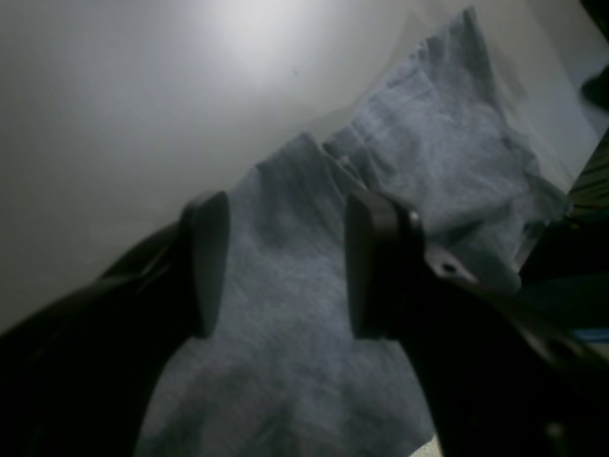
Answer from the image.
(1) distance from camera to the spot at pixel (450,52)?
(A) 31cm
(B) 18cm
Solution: (A) 31cm
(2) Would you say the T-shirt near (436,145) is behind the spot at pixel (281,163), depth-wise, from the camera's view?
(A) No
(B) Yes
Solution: (B) Yes
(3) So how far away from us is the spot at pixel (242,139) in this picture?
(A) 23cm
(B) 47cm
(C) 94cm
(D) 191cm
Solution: (A) 23cm
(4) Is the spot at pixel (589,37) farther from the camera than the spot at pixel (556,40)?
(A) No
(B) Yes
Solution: (B) Yes
